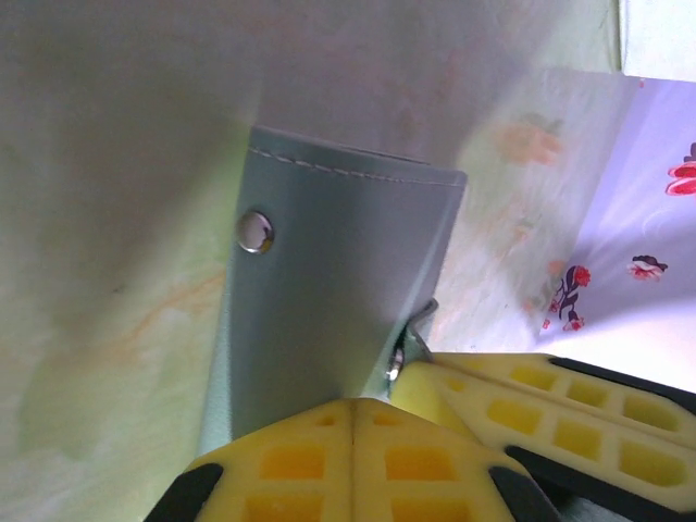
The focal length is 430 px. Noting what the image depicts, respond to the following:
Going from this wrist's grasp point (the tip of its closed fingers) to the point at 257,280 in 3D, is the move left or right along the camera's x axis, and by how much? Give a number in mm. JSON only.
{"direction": "left", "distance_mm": 18}

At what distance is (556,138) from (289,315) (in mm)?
253

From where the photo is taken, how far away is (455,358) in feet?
0.362

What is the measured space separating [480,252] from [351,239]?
0.147m

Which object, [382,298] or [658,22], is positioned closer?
[382,298]

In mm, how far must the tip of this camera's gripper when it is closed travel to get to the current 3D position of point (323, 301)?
25

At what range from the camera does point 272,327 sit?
0.262 feet

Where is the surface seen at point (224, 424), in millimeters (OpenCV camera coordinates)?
(-24, 32, 82)

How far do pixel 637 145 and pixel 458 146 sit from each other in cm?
59.4

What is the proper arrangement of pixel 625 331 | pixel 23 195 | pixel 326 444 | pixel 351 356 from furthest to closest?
pixel 625 331, pixel 351 356, pixel 326 444, pixel 23 195

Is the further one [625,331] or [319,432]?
[625,331]

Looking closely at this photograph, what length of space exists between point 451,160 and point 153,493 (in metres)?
0.126

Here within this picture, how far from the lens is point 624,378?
0.103 meters

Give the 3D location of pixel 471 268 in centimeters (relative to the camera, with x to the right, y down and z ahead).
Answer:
(6.2, 0.4, 21.3)

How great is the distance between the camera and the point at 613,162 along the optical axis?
614mm

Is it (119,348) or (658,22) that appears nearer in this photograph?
(119,348)

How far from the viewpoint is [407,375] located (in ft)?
0.353

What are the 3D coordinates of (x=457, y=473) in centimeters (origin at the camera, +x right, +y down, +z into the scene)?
(1.6, 3.2, 6.3)

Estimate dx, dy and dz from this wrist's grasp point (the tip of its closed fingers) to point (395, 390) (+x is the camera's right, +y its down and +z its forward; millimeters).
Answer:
(11, 4, 17)

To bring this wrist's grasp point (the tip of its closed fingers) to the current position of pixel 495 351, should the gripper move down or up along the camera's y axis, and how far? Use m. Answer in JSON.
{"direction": "down", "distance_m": 0.048}

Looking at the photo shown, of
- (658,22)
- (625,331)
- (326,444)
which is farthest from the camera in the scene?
(625,331)

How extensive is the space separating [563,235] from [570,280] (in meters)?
0.227

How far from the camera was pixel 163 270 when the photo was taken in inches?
2.71

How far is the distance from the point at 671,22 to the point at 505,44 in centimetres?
21.6

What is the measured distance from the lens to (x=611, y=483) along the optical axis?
0.070 metres

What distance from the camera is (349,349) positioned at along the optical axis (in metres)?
0.096

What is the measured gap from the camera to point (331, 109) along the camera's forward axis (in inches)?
3.45
